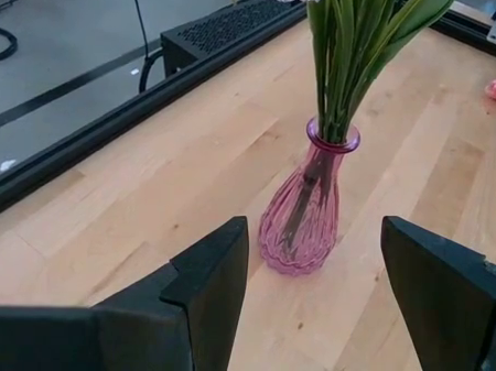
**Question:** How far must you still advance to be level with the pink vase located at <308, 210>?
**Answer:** Around 15.4 centimeters.

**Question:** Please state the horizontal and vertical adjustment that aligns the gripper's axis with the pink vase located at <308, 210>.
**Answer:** 0.8 centimeters to the right, 6.4 centimeters down.

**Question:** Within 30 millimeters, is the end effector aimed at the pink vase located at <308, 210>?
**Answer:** No.

